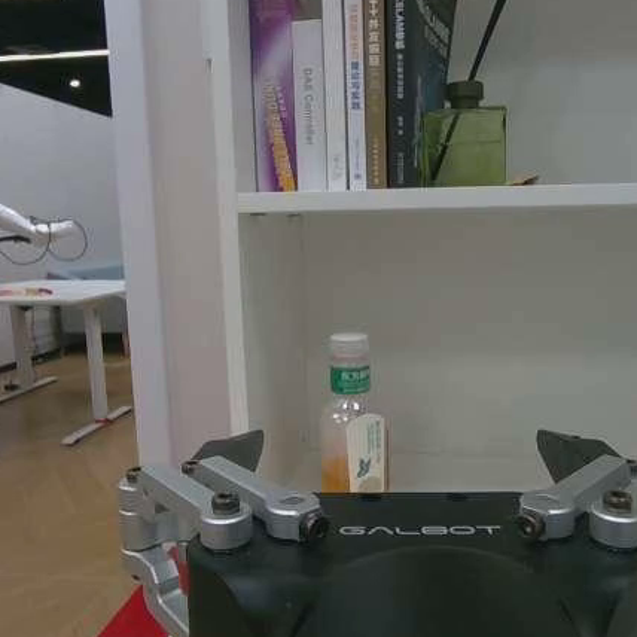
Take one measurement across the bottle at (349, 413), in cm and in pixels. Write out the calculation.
Actual span ≈ 4.1 cm
Endpoints: (324, 410), (363, 415)
Apparent span = √((363 - 324)² + (415 - 410)²) = 39 px
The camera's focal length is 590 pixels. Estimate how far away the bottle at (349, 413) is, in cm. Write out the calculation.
Depth = focal length × actual span / apparent span = 590 × 4.1 / 39 = 62.0 cm
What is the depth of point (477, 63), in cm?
62.8
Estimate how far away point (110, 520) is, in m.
2.15
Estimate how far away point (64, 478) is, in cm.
256.9
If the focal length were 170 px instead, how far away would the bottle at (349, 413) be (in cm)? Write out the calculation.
Depth = focal length × actual span / apparent span = 170 × 4.1 / 39 = 17.9 cm
